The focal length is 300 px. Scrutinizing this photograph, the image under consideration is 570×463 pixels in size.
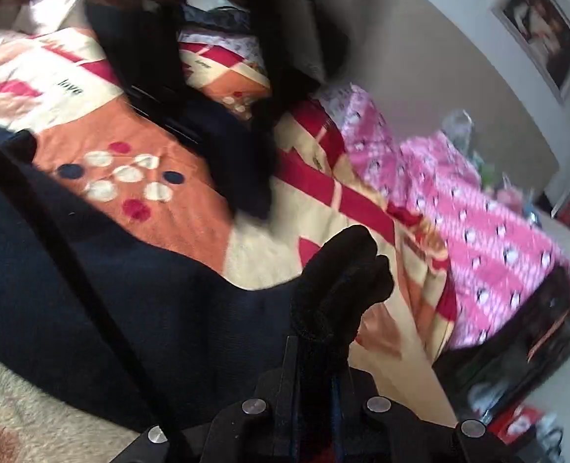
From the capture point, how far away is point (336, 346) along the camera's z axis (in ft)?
0.311

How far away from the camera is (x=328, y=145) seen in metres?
1.039

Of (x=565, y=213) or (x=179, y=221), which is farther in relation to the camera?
(x=565, y=213)

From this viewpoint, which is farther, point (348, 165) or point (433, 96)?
point (433, 96)

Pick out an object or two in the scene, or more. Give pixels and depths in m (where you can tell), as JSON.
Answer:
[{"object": "matching pillow", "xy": [227, 72], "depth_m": 0.906}, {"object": "black cable", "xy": [59, 240]}, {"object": "pink patterned quilt", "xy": [463, 225], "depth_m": 0.910}]

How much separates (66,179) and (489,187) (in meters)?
1.574

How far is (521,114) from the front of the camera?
141.7 cm

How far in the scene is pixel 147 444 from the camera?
5.7 centimetres

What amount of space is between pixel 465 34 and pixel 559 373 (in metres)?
1.931

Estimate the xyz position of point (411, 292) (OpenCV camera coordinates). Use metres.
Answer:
(0.229, 0.107, 0.508)

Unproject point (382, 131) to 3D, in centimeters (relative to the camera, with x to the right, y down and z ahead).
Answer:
(39.8, -42.9, 118.6)

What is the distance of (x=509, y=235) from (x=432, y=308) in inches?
16.10

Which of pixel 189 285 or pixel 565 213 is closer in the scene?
pixel 189 285

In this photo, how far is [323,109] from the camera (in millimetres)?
1054

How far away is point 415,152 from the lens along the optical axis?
135.2 cm

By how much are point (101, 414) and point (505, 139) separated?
2.126 meters

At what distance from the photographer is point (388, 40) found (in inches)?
49.72

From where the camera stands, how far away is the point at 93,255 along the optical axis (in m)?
0.144
